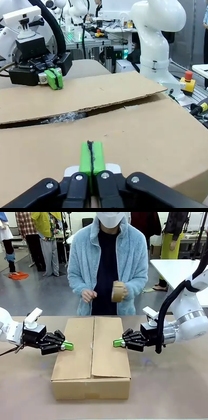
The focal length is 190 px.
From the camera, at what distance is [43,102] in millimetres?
253

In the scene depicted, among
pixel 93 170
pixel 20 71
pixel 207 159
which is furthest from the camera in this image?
pixel 20 71

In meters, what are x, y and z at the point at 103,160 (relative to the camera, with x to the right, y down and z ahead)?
(0.000, 0.037, 0.125)

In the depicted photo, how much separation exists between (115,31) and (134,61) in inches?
16.00

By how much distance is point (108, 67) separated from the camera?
90.79 inches

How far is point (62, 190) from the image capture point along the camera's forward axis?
93 millimetres

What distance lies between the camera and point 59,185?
0.312 ft

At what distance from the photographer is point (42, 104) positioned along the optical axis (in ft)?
0.802

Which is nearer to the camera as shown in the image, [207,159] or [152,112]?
[207,159]

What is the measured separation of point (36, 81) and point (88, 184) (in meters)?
0.240

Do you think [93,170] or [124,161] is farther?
[124,161]

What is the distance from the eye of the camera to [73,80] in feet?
1.054

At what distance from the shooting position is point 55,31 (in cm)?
36.4

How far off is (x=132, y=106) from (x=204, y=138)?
0.103 meters

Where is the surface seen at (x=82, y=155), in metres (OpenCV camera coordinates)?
(-0.015, 0.037, 0.134)

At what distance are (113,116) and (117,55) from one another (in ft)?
8.275

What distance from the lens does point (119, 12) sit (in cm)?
212.7

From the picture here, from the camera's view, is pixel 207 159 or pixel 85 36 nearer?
pixel 207 159

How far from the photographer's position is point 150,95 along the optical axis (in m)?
0.285

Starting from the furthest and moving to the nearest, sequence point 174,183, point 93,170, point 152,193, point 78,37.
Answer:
point 78,37
point 174,183
point 93,170
point 152,193

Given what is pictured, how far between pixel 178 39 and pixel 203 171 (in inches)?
151.74

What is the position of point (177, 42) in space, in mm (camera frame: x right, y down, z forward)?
(1504, -1202, 3564)

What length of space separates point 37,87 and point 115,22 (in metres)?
2.204
